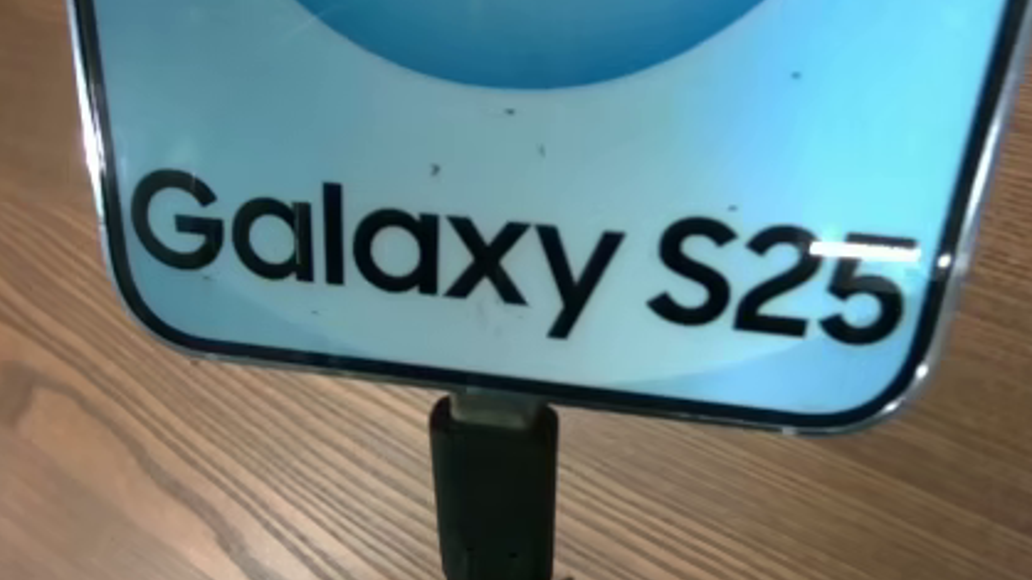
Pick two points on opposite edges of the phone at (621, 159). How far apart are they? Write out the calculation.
Physical span ≈ 7.0 cm
Endpoints: (90, 159), (991, 159)
Span in pixels = 991 - 90 = 901 px
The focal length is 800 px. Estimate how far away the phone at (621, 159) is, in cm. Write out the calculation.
Distance = focal length × physical span / span in pixels = 800 × 7.0 / 901 = 6.2 cm
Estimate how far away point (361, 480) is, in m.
0.40
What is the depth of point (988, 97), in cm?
5.3
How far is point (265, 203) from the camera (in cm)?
6.6
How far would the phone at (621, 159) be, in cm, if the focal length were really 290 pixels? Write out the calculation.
Distance = focal length × physical span / span in pixels = 290 × 7.0 / 901 = 2.3 cm
